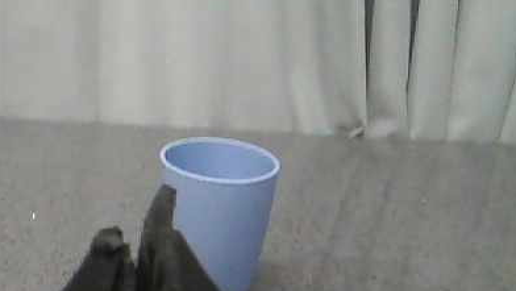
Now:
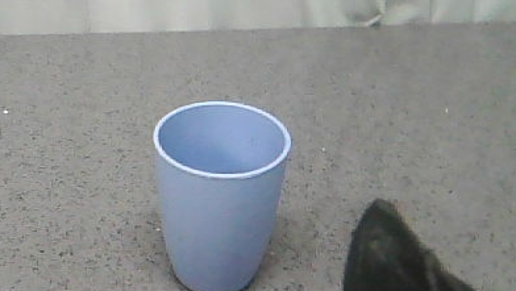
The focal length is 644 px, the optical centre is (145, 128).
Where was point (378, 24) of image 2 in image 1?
[361, 135]
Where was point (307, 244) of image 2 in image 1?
[294, 283]
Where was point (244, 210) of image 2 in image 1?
[236, 216]
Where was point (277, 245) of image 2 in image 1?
[265, 282]
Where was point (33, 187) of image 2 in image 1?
[40, 227]
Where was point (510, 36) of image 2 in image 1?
[481, 152]
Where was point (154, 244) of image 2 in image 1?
hidden
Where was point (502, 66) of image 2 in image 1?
[474, 172]
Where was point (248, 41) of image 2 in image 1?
[243, 139]
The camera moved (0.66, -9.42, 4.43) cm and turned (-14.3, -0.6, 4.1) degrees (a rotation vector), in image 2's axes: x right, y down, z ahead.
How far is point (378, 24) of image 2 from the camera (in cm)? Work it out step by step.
Match in image 1: (361, 135)
Lens distortion: small
Without the rotation = (361, 135) rotated by (14.3, 0.6, -4.1) degrees = (370, -45)
Disparity in y = -45 - 24 = -69 px
Pixels from centre = -45 - 128 = -173 px
Depth = (focal length × move down - pixels from centre × move ahead) / disparity = (644 × (-9.42) - (-173) × 4.43) / (-69) = (-6066.48 - (-766.39)) / (-69) = -5300.09 / (-69) = 76.8 cm
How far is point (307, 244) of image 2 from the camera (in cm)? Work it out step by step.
Match in image 1: (294, 283)
Lens distortion: small
Without the rotation = (294, 283) rotated by (14.3, 0.6, -4.1) degrees = (302, 109)
Disparity in y = 109 - 244 = -135 px
Pixels from centre = 109 - 128 = -19 px
Depth = (focal length × move down - pixels from centre × move ahead) / disparity = (644 × (-9.42) - (-19) × 4.43) / (-135) = (-6066.48 - (-84.17)) / (-135) = -5982.31 / (-135) = 44.3 cm
